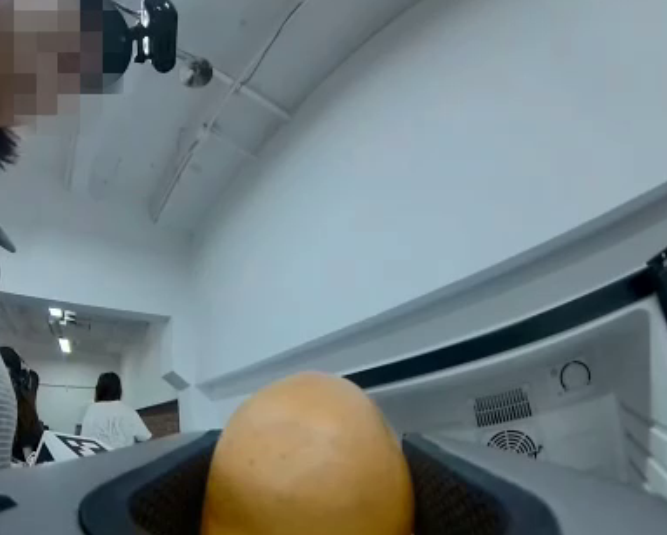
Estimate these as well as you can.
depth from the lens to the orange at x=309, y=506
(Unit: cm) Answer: Roughly 6.5 centimeters.
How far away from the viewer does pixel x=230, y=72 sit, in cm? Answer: Roughly 151.7 centimeters.
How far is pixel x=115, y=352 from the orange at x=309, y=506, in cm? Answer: Roughly 611.0 centimeters.
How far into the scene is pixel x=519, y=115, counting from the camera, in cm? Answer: Roughly 83.0 centimeters.
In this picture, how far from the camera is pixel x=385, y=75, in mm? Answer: Roughly 1332 millimeters.
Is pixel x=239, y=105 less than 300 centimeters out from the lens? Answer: Yes.
